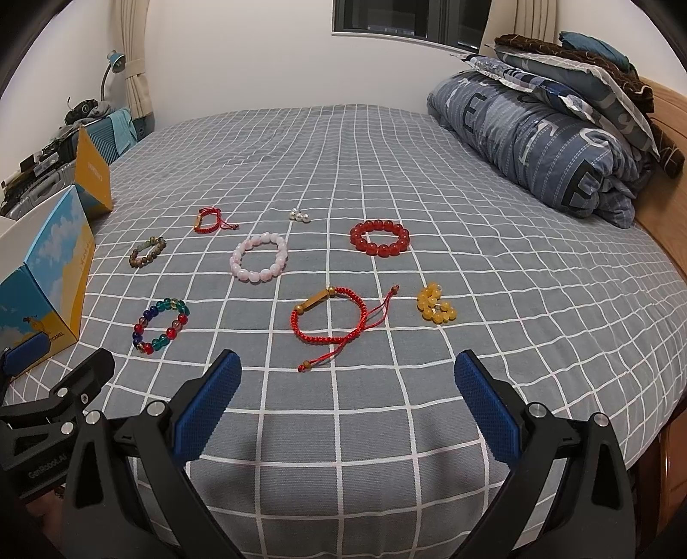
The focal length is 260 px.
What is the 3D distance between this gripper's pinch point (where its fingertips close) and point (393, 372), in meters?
0.08

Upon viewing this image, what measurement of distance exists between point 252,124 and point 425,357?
1.06 metres

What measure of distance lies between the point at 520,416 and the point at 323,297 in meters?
0.20

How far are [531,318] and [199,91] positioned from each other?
149.1 centimetres

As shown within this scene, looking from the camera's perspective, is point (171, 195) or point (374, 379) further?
point (171, 195)

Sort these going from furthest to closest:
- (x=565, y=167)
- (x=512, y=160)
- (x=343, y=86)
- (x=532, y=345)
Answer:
(x=343, y=86), (x=512, y=160), (x=565, y=167), (x=532, y=345)

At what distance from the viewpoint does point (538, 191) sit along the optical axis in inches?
20.38

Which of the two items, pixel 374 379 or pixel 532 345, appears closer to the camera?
pixel 374 379

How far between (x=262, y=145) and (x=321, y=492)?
857mm

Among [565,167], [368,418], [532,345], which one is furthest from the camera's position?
[565,167]

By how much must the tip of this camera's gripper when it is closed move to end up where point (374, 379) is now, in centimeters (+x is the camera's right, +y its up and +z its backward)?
(1.6, -3.7, -5.6)

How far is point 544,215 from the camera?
1.391 feet

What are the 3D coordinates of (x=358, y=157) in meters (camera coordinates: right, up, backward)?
(0.019, 0.322, -0.643)

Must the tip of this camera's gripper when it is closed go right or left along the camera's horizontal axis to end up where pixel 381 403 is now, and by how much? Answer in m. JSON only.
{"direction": "right", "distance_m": 0.020}

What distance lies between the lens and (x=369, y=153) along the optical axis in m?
0.67

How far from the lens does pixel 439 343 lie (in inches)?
8.41

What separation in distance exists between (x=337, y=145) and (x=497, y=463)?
79.9 cm

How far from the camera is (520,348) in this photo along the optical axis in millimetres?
209

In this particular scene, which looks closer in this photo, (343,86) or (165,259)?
(165,259)

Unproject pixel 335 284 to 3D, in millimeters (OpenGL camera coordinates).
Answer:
(-15, -5, -259)

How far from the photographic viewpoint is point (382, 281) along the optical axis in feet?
0.88

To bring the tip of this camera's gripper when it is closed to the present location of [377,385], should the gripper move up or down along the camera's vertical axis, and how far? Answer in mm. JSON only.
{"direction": "down", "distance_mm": 40}

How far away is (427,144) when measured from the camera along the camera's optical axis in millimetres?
798

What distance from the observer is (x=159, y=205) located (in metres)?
0.40

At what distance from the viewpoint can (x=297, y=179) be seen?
49.0 cm

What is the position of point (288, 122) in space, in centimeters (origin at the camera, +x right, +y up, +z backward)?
(-24.9, 62.4, -89.5)

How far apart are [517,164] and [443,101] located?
1.712 ft
